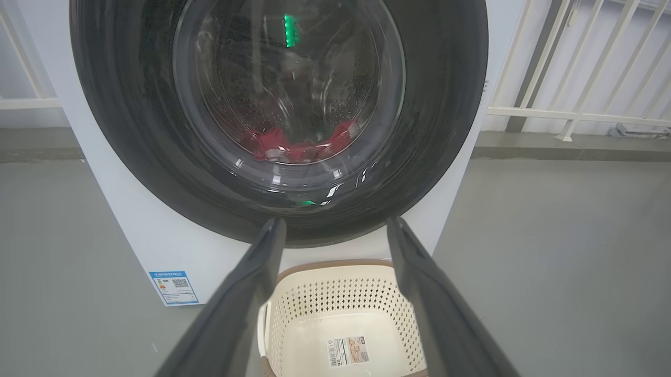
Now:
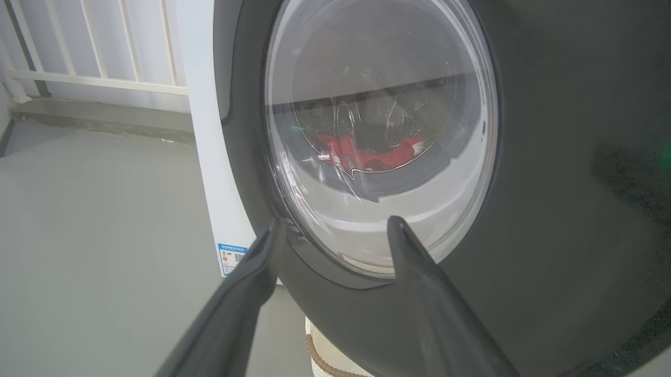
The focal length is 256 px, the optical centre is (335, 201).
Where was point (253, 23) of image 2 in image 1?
[116, 23]
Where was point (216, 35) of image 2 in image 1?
[74, 44]
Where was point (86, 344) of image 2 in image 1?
out of view
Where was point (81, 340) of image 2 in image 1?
out of view
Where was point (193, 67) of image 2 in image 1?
[62, 86]
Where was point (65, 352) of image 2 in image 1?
out of view
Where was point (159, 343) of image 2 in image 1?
out of view
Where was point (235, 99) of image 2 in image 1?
[119, 116]
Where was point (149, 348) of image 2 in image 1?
out of view
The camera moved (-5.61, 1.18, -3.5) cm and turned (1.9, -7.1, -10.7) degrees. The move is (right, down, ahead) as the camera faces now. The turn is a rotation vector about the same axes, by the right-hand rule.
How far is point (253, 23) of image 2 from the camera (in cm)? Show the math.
In image 1: (116, 23)
Lens distortion: too large to triangulate
Estimated depth ≈ 32.6 cm
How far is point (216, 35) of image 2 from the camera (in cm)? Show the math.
In image 1: (74, 44)
Lens distortion: too large to triangulate
Estimated depth ≈ 32.4 cm
